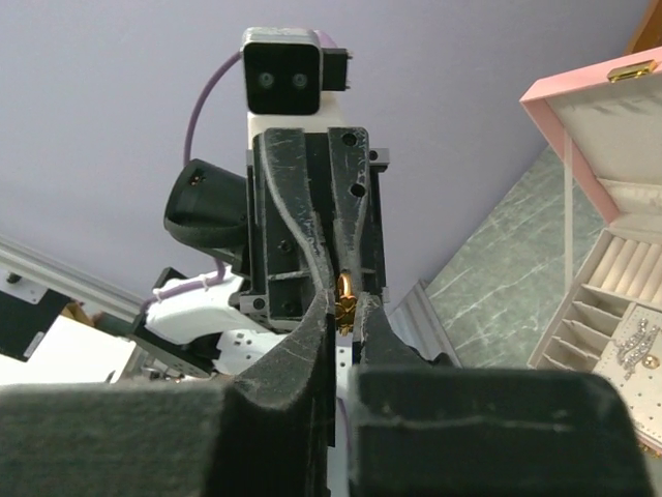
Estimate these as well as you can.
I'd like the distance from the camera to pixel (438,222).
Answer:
0.790 metres
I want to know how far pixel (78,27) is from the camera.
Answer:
0.623 metres
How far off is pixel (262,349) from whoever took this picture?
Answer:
0.557 metres
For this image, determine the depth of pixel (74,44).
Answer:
0.632 metres
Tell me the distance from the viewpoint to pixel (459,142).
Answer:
0.731 metres
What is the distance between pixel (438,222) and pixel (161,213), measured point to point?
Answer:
0.463 metres
